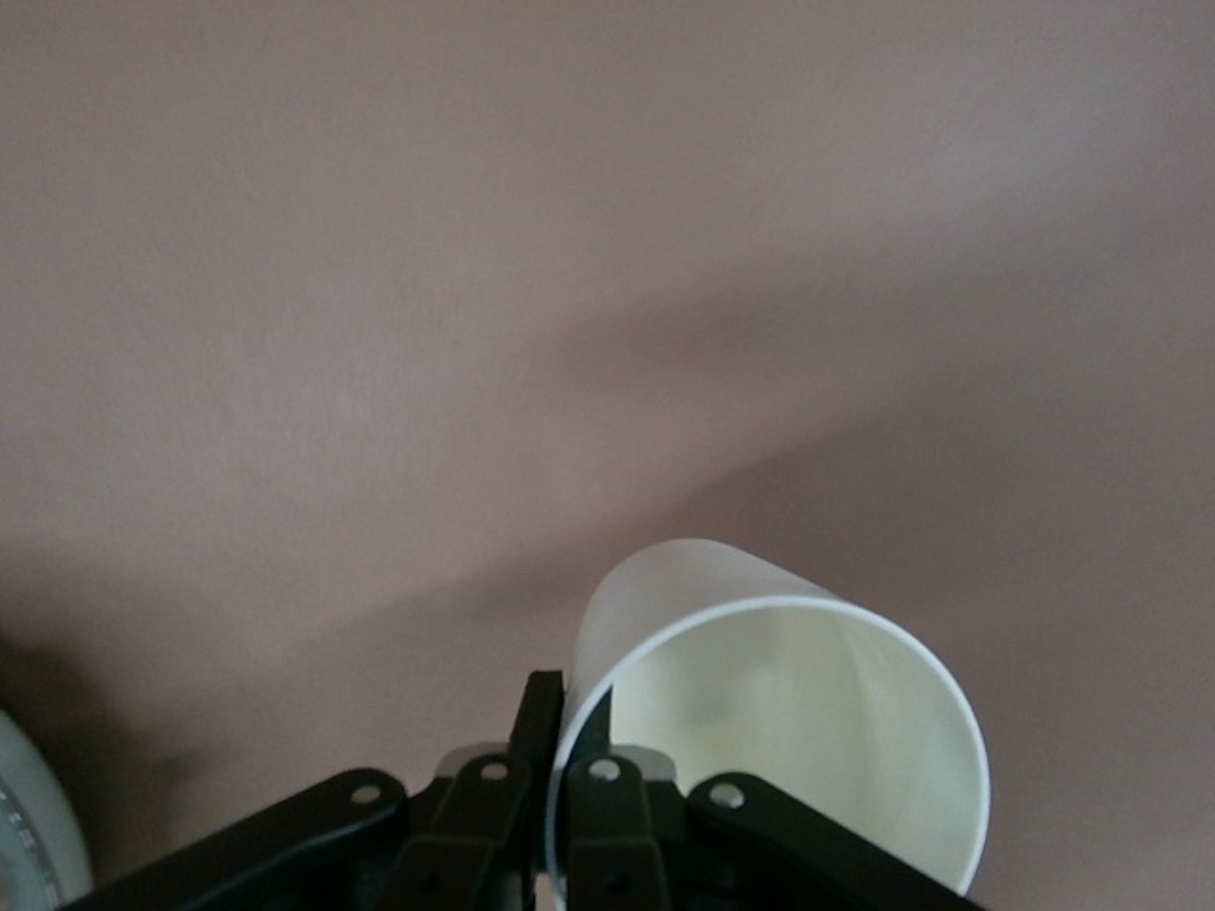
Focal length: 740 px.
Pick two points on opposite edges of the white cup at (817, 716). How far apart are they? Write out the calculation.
Real size ≈ 7.5 cm
Endpoints: (562, 725), (970, 711)
Size in the image = √((970 − 562)² + (725 − 711)²) = 408 px
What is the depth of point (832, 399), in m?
0.285
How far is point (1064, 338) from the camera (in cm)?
28.8
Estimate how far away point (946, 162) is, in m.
0.276
